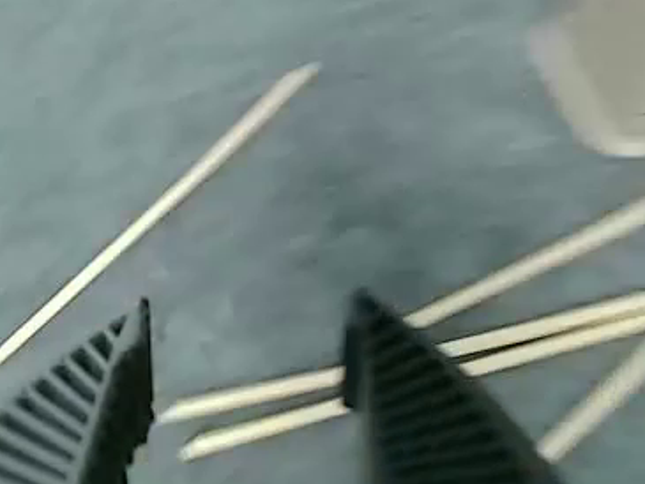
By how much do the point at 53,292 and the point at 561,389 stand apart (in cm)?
20.1

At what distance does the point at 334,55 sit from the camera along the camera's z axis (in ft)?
1.173

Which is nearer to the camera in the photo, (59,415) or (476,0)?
(59,415)

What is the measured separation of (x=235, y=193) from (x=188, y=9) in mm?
100

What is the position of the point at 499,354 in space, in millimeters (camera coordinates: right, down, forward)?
(64, 41, 308)

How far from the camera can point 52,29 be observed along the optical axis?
374 millimetres

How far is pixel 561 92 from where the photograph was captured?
13.45 inches

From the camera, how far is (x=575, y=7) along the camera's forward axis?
331 mm

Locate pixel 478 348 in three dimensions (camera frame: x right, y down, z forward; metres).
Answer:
(0.057, 0.039, 0.309)

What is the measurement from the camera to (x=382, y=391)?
10.5cm

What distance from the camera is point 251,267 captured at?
32.8 centimetres

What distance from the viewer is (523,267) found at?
0.318 m

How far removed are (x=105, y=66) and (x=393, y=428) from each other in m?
0.307

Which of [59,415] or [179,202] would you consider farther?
[179,202]

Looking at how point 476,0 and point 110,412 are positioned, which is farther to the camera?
point 476,0

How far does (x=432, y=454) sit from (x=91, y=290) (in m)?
0.257

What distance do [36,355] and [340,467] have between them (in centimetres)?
12.9

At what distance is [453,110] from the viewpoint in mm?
343

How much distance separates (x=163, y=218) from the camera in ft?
1.104

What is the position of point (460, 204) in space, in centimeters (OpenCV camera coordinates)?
(5.5, -1.6, 33.0)

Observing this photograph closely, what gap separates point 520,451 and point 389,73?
0.909 ft
